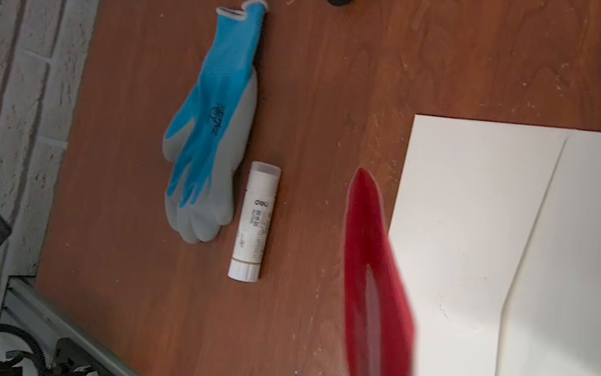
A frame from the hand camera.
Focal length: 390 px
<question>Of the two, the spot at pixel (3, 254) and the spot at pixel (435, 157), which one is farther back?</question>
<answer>the spot at pixel (3, 254)</answer>
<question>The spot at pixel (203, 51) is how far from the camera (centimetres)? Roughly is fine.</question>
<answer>about 48 cm</answer>
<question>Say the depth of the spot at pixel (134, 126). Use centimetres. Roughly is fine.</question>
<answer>about 55 cm</answer>
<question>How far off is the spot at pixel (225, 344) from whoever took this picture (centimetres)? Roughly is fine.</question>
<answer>about 38 cm</answer>
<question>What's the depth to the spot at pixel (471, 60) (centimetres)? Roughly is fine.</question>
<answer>about 27 cm</answer>
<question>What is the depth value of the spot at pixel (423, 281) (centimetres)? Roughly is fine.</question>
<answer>about 26 cm</answer>
